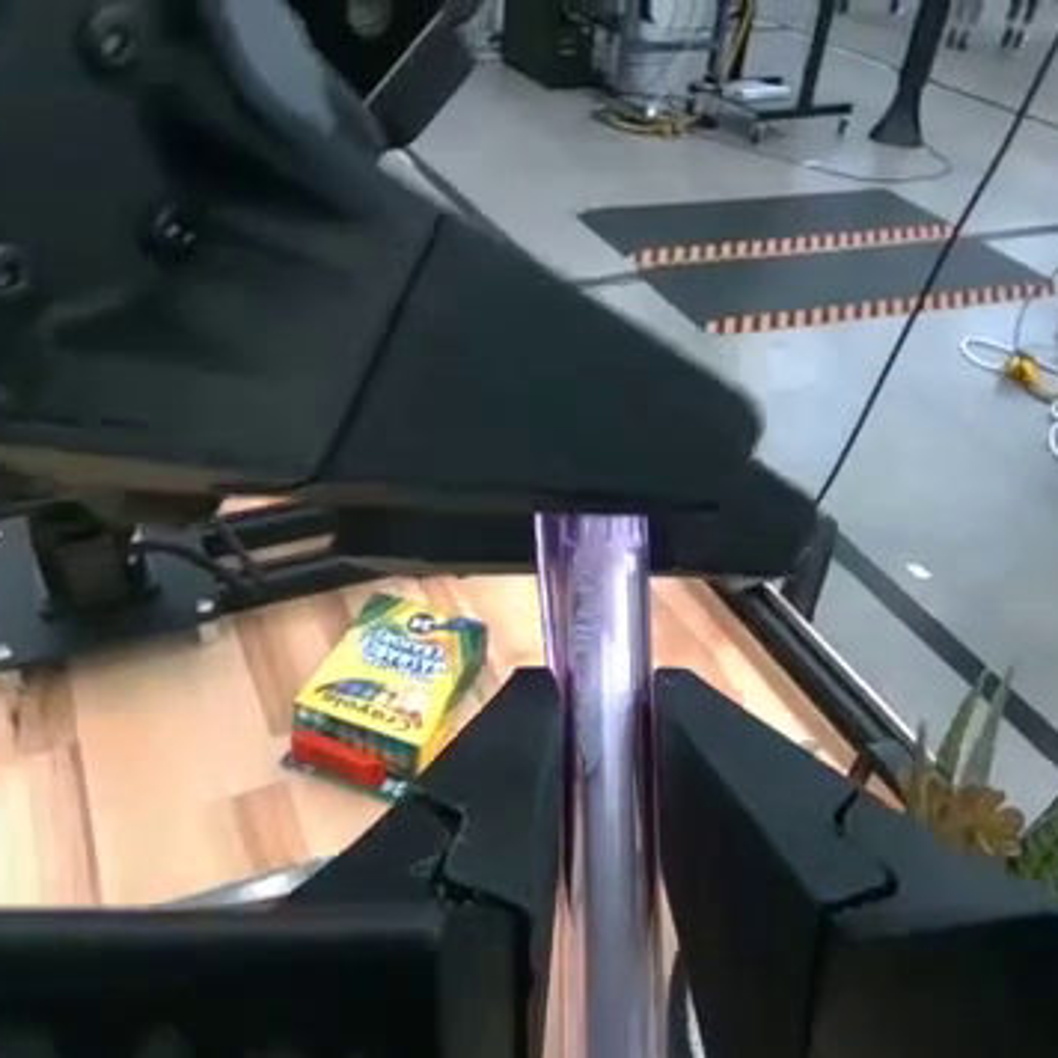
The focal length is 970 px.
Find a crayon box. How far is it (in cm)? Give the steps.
Location: (384, 685)
Edges: (336, 776), (432, 611)
Apparent size = √((432 - 336)² + (776 - 611)²) = 191 px
Actual size ≈ 11.1 cm
Distance = focal length · actual size / apparent size = 970 · 11.1 / 191 = 56.4 cm
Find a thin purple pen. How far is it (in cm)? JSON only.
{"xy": [601, 643], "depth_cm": 10.7}
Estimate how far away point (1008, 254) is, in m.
3.746
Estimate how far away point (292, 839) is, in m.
0.474
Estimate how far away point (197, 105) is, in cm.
9.4
